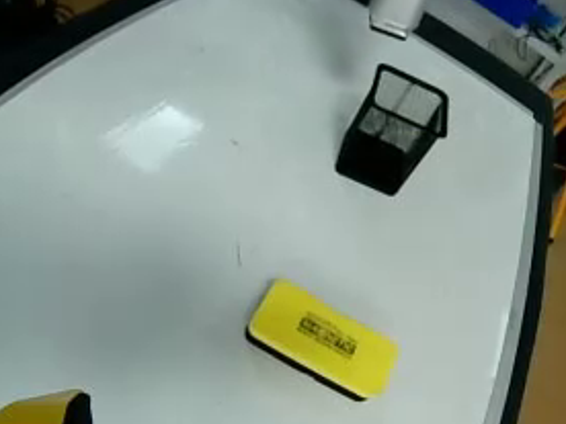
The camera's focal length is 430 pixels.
**Actual length of the yellow rectangular eraser seen at <294, 326>, please. Answer in mm.**
109

**What's the camera's distance to the yellow rectangular eraser seen at <294, 326>? Answer in mm.**
305

